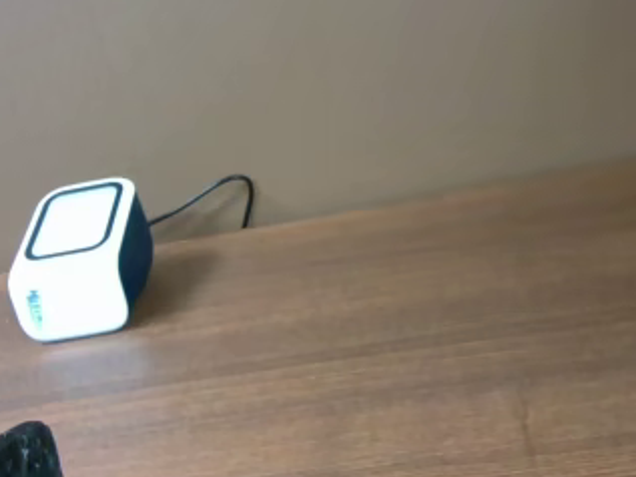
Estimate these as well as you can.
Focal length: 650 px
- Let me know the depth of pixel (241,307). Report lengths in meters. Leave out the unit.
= 0.521
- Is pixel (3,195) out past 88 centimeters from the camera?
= nope
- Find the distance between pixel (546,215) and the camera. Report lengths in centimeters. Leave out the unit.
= 54.1
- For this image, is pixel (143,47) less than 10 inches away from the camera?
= nope
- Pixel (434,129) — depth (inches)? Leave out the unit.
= 23.8
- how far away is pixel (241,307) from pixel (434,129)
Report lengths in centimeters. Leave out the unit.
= 24.6
